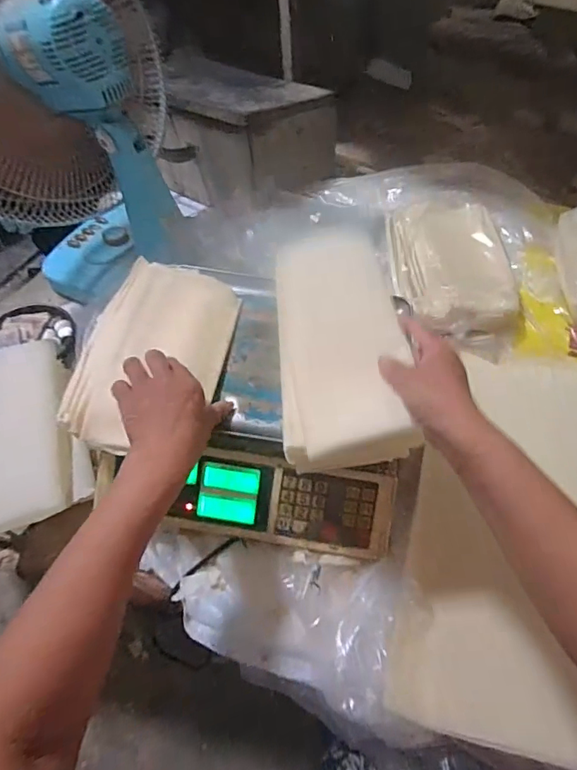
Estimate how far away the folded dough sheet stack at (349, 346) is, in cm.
49.0
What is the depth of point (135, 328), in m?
0.50
